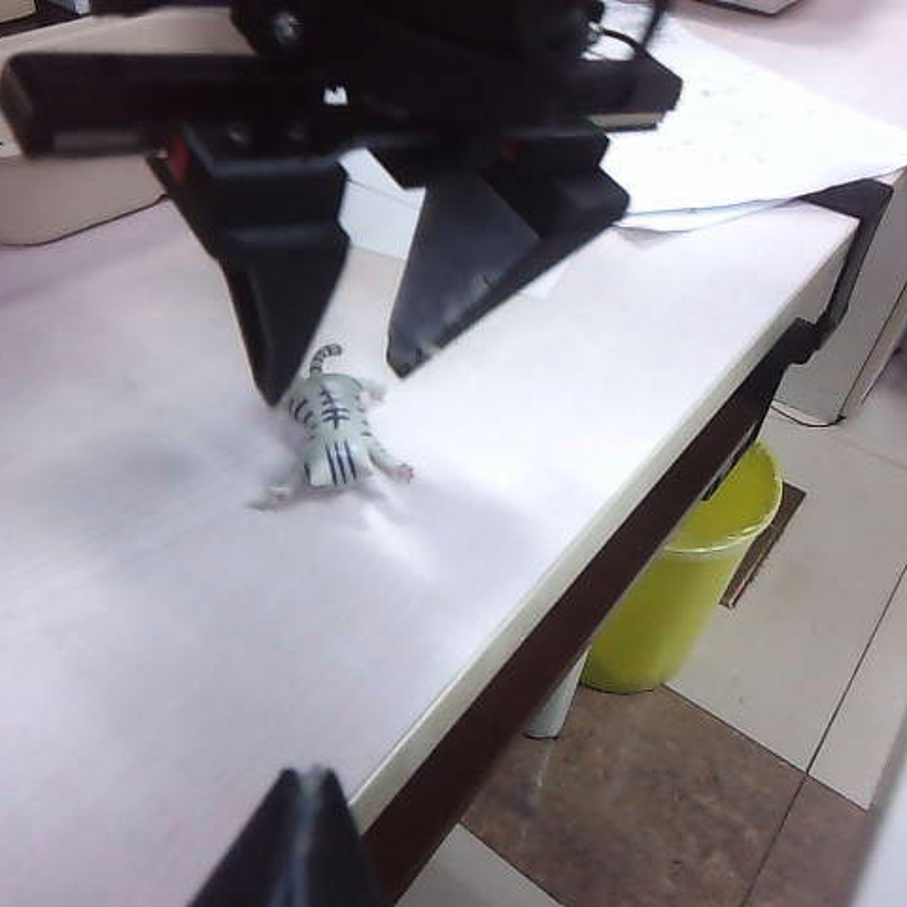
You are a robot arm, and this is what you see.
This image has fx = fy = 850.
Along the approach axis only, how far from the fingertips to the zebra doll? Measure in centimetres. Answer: 16.3 cm
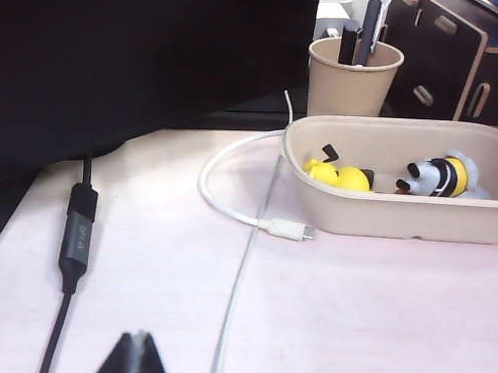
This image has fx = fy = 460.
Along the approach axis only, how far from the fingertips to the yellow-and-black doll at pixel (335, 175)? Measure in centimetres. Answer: 23.4 cm
